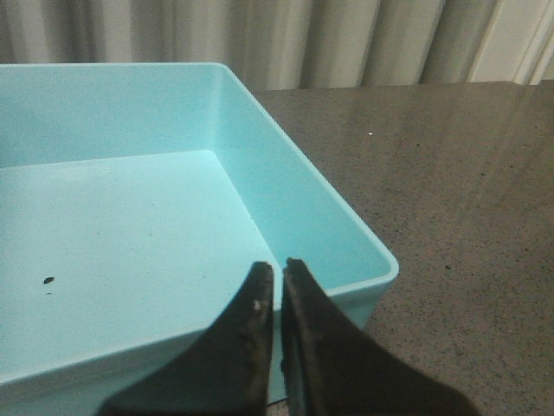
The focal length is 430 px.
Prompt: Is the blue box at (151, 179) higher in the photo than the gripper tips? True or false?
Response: true

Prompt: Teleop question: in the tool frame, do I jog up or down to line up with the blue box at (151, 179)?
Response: down

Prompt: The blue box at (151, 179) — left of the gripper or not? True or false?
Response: true

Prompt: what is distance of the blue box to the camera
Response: 413 mm

